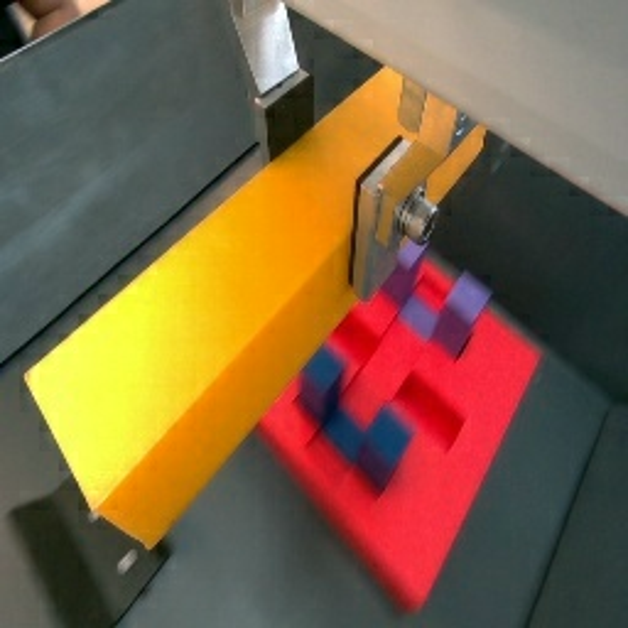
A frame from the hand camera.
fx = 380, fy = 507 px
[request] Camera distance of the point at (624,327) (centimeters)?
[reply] 38.5 cm
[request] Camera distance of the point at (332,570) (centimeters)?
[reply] 36.1 cm
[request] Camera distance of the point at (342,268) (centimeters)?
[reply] 14.4 cm
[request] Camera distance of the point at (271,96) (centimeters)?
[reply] 14.3 cm
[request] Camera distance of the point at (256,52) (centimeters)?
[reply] 13.5 cm
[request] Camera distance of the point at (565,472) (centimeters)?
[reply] 39.9 cm
